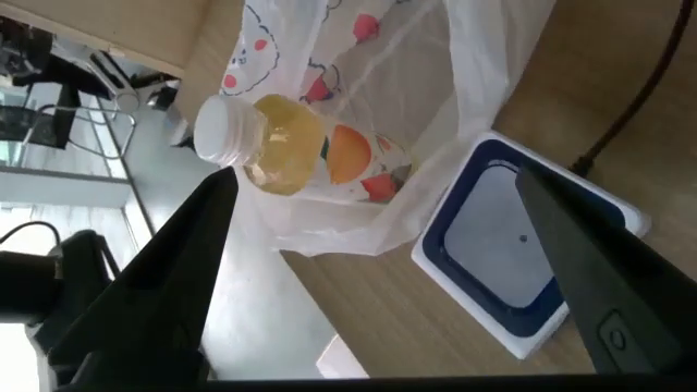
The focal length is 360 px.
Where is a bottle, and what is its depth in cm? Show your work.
Location: (306, 157)
Edges: (284, 194), (315, 115)
Size in pixels = sqrt((315 - 284)^2 + (194 - 115)^2) = 85 px
Real size: about 5.3 cm
Distance = focal length * real size / size in pixels = 360 * 5.3 / 85 = 22.4 cm
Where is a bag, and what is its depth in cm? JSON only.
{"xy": [400, 65], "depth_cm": 31.4}
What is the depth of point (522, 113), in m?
0.241
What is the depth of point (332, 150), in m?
0.224
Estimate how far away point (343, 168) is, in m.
0.232
